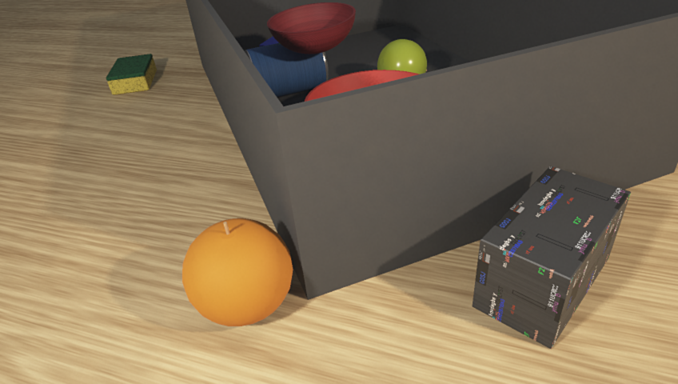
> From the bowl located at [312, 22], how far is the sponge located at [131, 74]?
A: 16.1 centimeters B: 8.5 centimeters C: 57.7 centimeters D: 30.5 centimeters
D: 30.5 centimeters
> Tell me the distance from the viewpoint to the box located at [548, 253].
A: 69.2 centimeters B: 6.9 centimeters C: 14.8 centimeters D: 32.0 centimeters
D: 32.0 centimeters
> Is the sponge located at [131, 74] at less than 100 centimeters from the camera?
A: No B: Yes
B: Yes
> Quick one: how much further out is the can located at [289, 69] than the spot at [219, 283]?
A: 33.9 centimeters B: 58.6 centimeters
A: 33.9 centimeters
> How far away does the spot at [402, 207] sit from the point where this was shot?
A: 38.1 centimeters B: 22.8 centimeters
A: 38.1 centimeters
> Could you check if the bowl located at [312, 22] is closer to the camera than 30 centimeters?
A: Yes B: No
B: No
